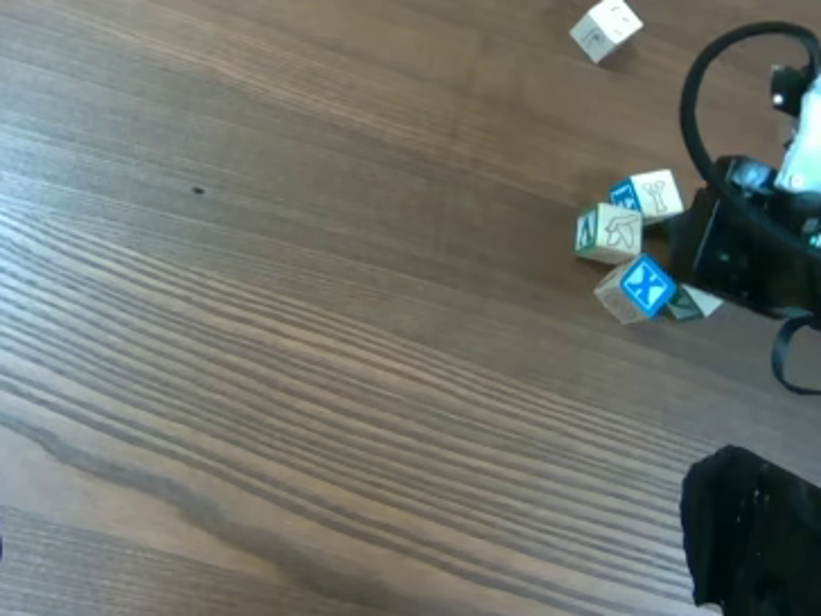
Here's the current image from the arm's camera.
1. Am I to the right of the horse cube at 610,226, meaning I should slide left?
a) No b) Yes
a
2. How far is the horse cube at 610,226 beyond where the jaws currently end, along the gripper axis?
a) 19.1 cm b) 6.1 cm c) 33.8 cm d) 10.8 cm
c
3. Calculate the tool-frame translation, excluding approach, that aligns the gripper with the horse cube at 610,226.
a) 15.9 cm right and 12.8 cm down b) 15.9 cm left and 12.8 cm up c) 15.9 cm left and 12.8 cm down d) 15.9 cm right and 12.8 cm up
a
